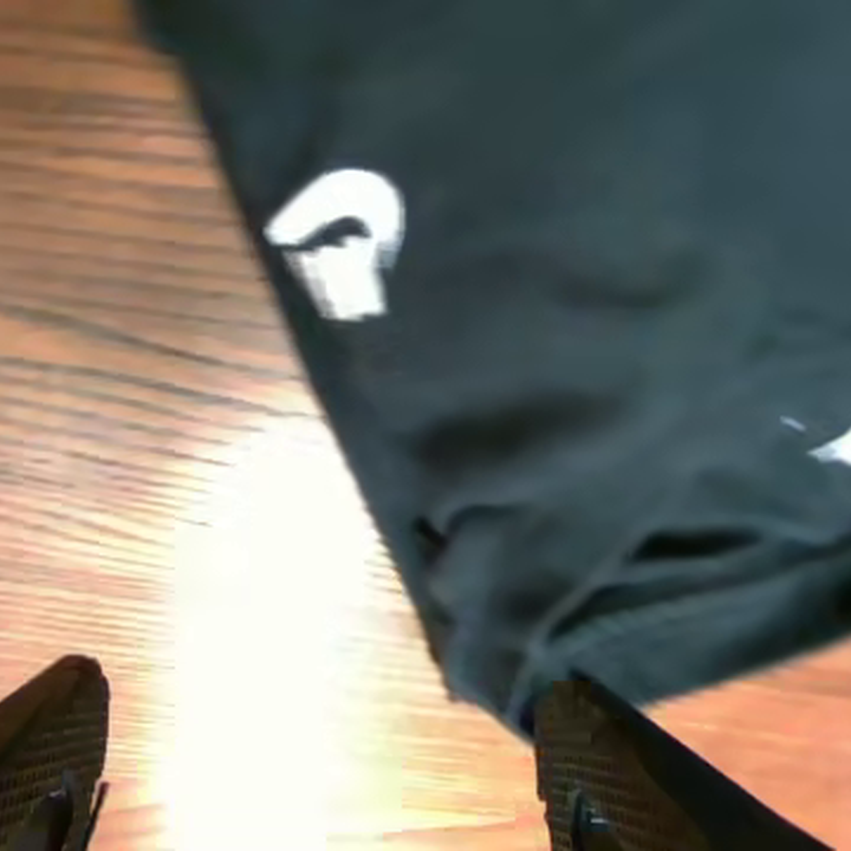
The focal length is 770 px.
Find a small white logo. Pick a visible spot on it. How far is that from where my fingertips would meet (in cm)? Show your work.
Where the fingertips would meet: pixel (320, 699), depth ≈ 9.5 cm
Small white logo: pixel (351, 199), depth ≈ 15.7 cm
Ahead = object depth − fingertip depth = 15.7 − 9.5 = 6.2 cm
Right of the fingertips ≈ 0.6 cm
Down from the fingertips ≈ -8.0 cm
Total distance = √(ahead² + right² + down²) = √(6.2² + 0.6² + (-8.0)²) = 10.1 cm
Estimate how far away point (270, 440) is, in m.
0.185
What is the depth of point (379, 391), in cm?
18.1
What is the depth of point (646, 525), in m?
0.205
